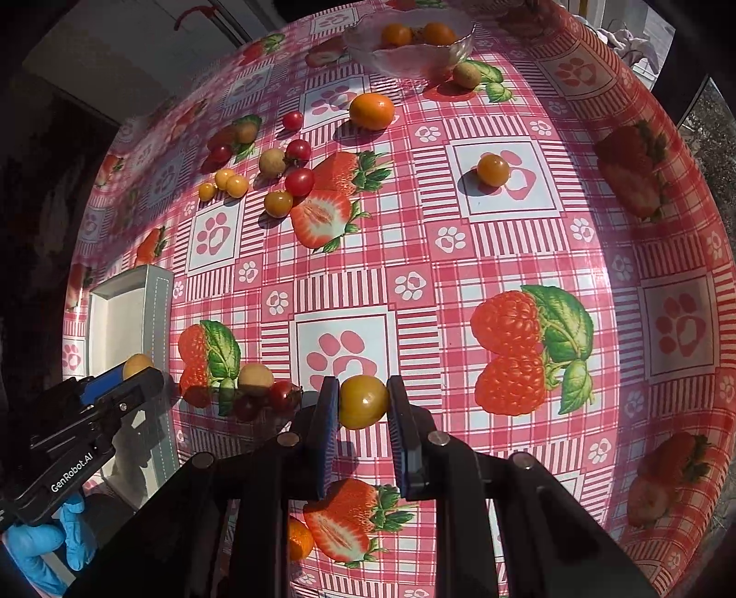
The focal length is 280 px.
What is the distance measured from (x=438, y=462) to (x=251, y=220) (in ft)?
0.763

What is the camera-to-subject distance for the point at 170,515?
0.132 ft

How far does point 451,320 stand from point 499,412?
66 millimetres

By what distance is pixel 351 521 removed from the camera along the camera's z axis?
0.166 meters

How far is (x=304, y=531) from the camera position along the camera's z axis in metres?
0.162

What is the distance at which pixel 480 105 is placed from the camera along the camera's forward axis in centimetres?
17.7

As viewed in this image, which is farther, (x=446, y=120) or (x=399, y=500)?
(x=446, y=120)

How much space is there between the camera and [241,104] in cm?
26.8

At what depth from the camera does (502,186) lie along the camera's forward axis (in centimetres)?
16.7

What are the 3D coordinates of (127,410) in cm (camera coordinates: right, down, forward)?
(-14.4, 6.0, 12.2)

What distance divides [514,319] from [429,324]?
0.054m

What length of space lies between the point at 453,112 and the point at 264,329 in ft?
0.777

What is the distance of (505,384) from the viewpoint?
0.503 feet

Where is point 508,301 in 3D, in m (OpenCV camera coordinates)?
(0.092, -0.007, 0.159)

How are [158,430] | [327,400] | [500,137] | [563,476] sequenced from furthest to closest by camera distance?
[158,430] → [500,137] → [563,476] → [327,400]

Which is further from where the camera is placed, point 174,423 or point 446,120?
point 174,423

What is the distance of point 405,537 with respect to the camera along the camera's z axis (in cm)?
15.4
